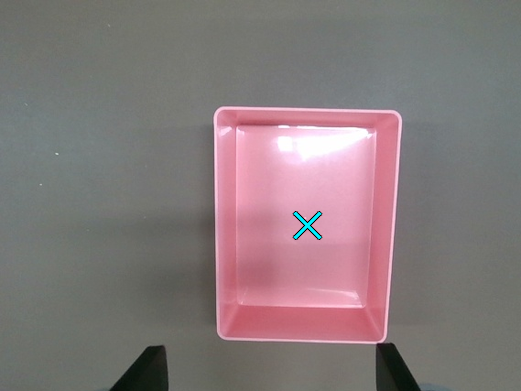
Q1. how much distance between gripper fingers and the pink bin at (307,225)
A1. Estimated at 41.5 cm.

